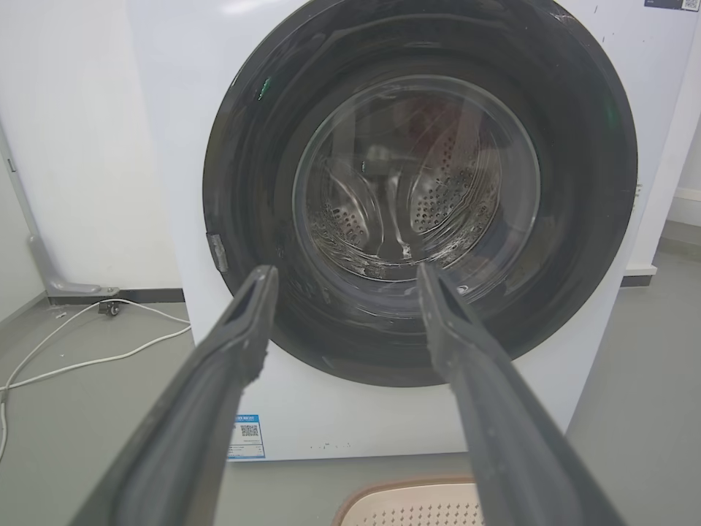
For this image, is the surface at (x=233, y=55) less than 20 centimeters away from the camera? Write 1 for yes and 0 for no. 0
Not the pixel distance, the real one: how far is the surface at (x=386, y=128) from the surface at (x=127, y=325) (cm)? 100.5
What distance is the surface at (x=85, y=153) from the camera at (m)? 0.959
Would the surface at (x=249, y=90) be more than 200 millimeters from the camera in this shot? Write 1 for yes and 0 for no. 1
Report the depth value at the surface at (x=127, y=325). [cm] 105.9
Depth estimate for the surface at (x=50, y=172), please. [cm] 97.6
